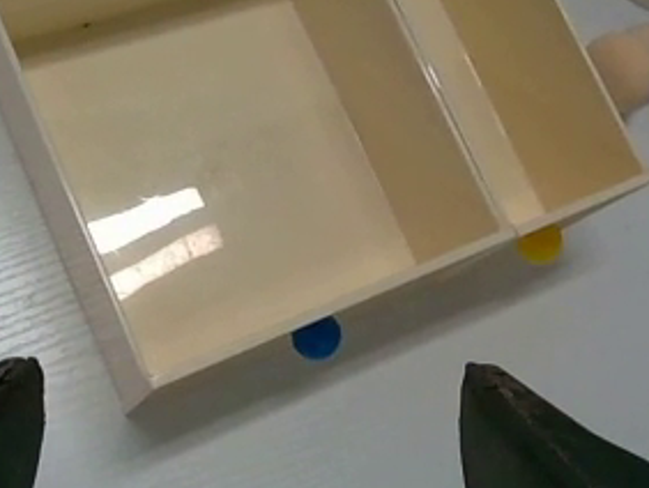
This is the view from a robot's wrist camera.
Input: Give me the range from the camera to point (26, 321). Report lengths in meters. Digits only.
Output: 0.347
Input: Give me the range from the camera to point (362, 10). Report lengths in meters. Digits only.
Output: 0.378
Input: Give me the range from the camera to point (378, 325). Report lengths in meters. Digits only.
Output: 0.394
Input: Give me the range from the camera to point (647, 380). Report lengths in meters. Digits only.
Output: 0.430
